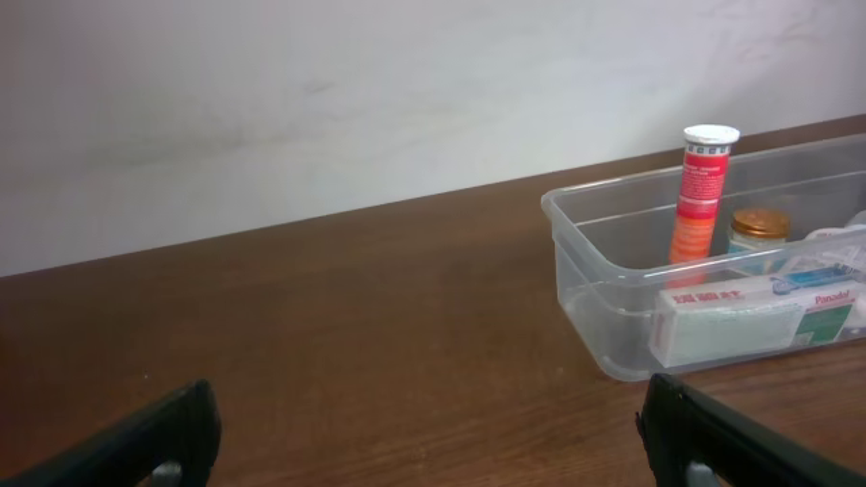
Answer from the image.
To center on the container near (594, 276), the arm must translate right.
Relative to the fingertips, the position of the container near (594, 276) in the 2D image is higher.
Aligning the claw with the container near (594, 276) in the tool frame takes 101 millimetres to the right and 66 millimetres down.
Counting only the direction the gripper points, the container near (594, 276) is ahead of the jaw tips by 167 millimetres.
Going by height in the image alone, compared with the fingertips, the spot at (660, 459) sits lower.
